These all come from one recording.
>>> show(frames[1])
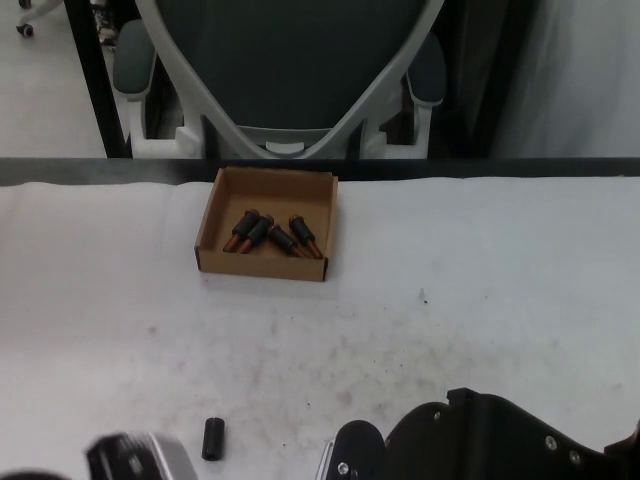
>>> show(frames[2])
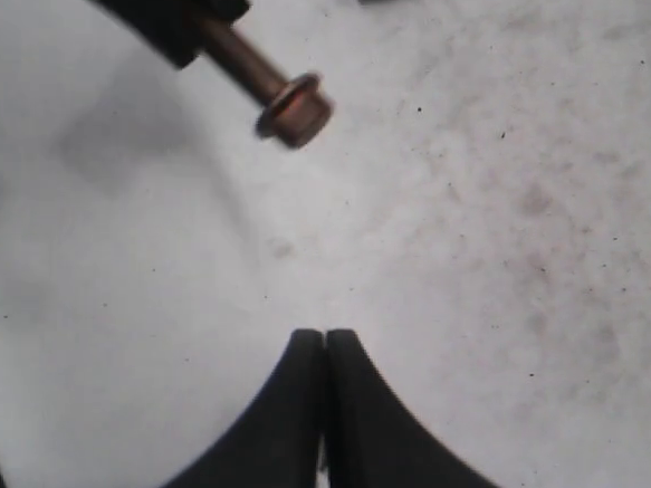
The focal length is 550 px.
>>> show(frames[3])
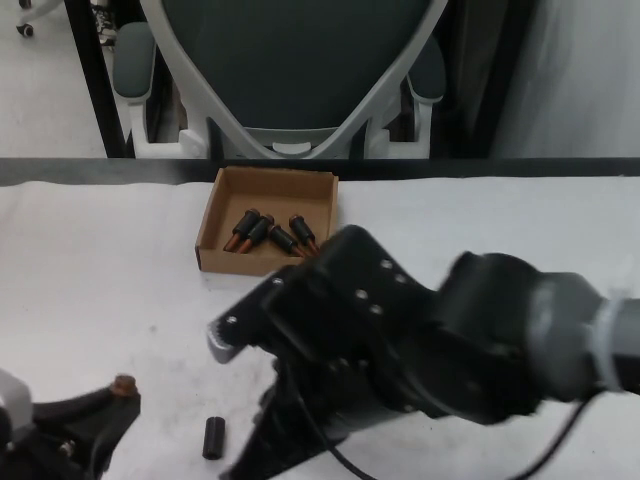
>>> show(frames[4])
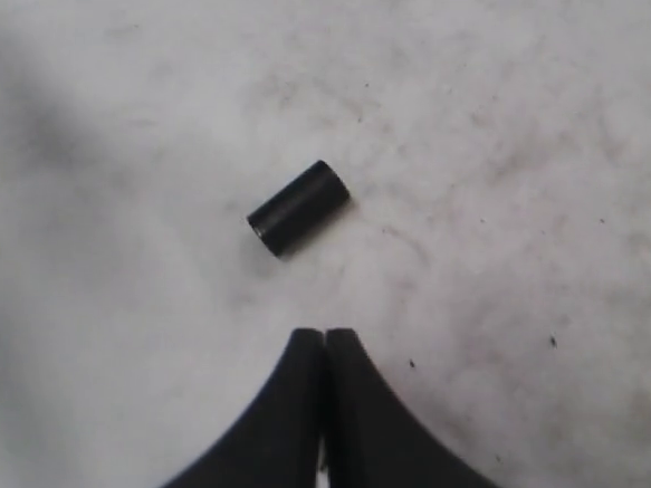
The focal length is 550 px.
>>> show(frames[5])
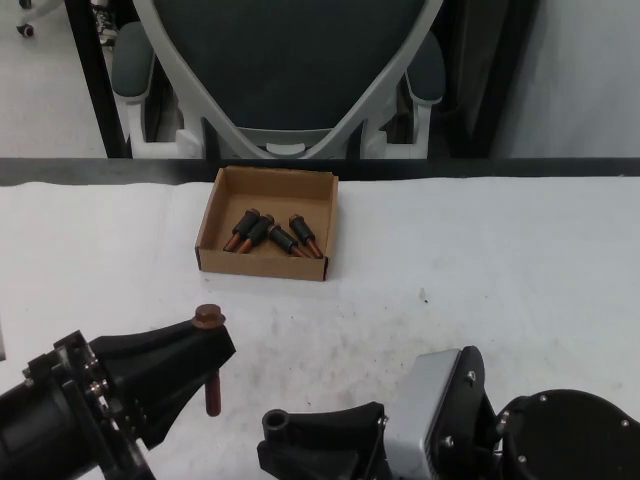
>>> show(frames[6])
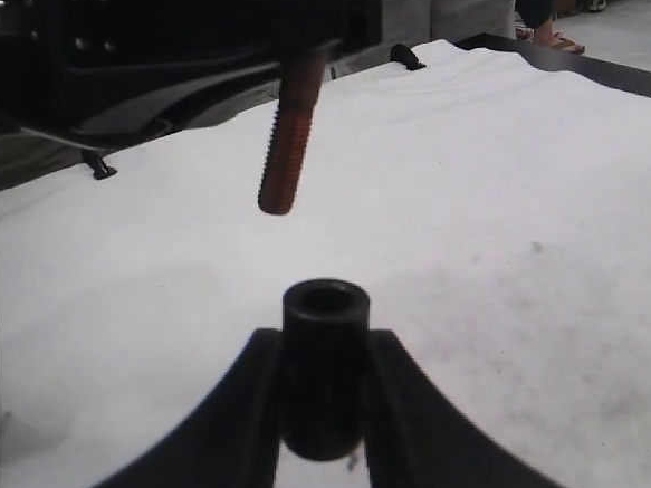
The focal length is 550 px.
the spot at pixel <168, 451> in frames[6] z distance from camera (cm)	7
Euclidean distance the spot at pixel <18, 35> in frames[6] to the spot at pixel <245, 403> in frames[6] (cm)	11
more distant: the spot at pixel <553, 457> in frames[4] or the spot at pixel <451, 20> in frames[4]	spot at pixel <451, 20> in frames[4]
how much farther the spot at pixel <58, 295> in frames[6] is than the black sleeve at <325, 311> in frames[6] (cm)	31
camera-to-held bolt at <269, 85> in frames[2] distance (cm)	15
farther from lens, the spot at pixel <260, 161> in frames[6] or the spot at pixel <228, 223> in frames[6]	spot at pixel <260, 161> in frames[6]
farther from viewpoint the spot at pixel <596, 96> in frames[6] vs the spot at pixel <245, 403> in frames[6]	spot at pixel <596, 96> in frames[6]
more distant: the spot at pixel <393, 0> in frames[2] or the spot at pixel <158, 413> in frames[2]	spot at pixel <393, 0> in frames[2]
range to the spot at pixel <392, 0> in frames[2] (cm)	25
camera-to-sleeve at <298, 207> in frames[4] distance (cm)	19
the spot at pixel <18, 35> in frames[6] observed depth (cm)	13
